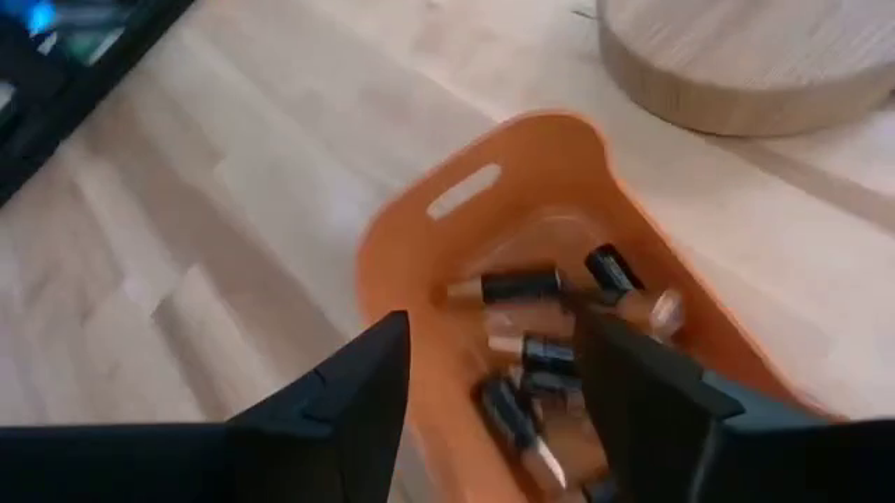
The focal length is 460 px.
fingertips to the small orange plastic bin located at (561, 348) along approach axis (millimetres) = 56
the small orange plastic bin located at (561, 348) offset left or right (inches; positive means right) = 1.3
